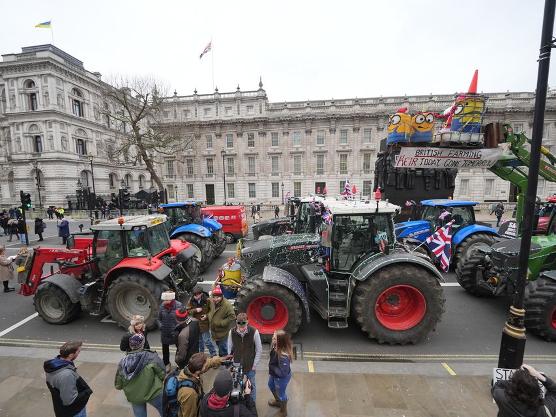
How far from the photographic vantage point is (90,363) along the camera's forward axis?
14.6 feet

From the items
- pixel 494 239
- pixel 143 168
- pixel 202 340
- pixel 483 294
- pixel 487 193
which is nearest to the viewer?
pixel 202 340

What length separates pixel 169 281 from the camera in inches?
230

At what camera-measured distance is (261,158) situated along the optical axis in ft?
112

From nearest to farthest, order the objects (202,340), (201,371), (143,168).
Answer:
(201,371) → (202,340) → (143,168)

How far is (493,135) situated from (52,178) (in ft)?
142

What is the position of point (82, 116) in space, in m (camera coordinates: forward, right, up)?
(36.84, -28.65, 13.53)

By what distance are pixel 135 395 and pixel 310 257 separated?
11.8 ft

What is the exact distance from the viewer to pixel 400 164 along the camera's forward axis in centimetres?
648

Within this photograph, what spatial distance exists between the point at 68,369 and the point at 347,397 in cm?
349

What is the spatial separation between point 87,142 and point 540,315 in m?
47.7

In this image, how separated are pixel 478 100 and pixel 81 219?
31.4 meters

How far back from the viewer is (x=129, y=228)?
560 centimetres

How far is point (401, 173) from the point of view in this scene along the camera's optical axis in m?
12.8

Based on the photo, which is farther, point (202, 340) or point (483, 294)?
point (483, 294)

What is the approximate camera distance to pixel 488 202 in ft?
98.6

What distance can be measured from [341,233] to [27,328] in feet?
24.4

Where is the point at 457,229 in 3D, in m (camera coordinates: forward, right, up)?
(8.95, 6.57, -0.78)

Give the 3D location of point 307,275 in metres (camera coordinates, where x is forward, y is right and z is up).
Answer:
(5.11, 0.61, -1.40)

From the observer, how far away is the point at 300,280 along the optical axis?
547 centimetres

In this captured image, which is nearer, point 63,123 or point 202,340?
point 202,340

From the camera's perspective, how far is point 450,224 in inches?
281

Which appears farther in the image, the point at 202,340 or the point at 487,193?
the point at 487,193
